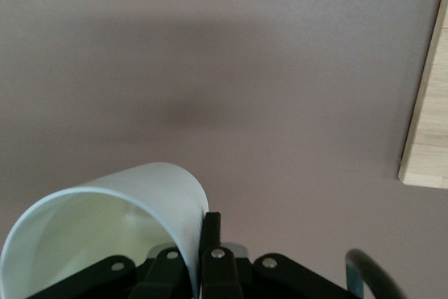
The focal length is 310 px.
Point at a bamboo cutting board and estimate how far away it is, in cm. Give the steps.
Position in the image: (436, 161)
Edges: (438, 12), (438, 187)
Size in the image = 187 - 12 = 175 px
Physical size: about 20.4 cm
Depth = focal length * physical size / size in the image = 310 * 20.4 / 175 = 36.1 cm
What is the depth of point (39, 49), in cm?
39.7
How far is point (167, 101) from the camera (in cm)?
39.6
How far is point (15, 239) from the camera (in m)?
0.119
